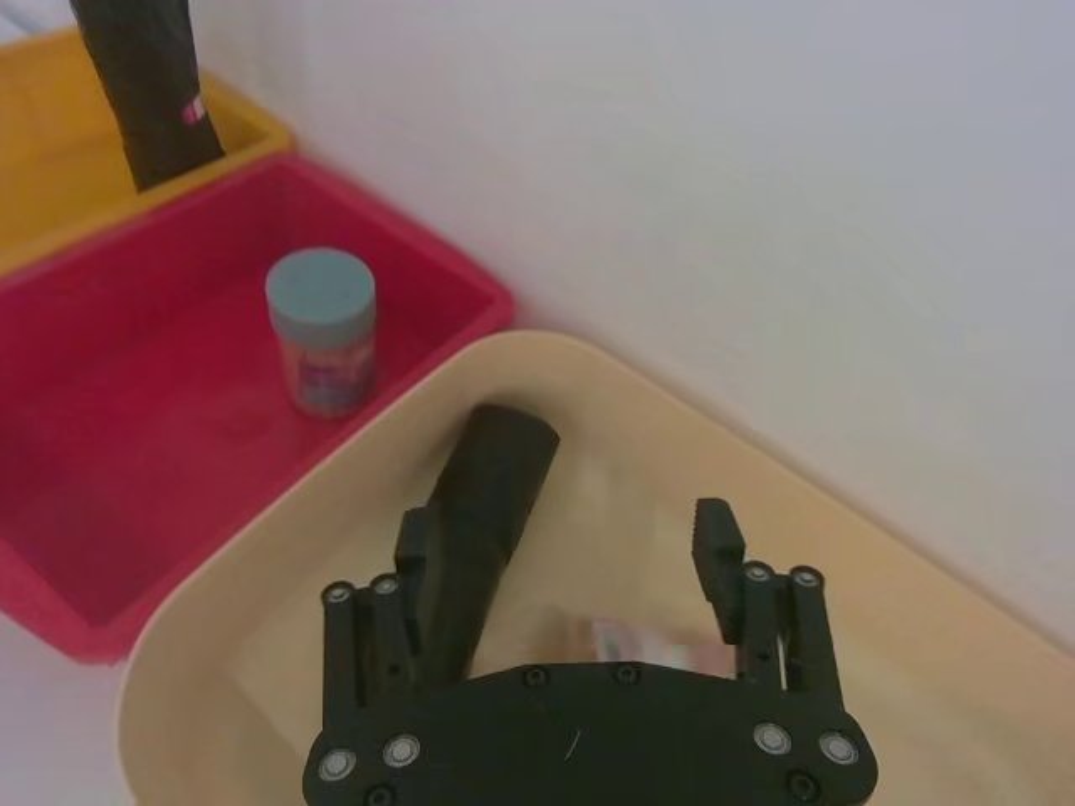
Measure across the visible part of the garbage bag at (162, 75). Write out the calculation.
Real size ≈ 4.7 cm
Opposite edges: (106, 96), (198, 63)
Apparent size = √((198 - 106)² + (96 - 63)²) = 98 px
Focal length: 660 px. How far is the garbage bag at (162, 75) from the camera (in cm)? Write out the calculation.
Distance = focal length · real size / apparent size = 660 · 4.7 / 98 = 31.7 cm
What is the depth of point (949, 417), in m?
0.252
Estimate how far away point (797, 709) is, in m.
0.110
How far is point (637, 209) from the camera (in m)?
0.290
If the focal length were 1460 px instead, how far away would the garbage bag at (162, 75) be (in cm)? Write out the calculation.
Distance = focal length · real size / apparent size = 1460 · 4.7 / 98 = 70.0 cm
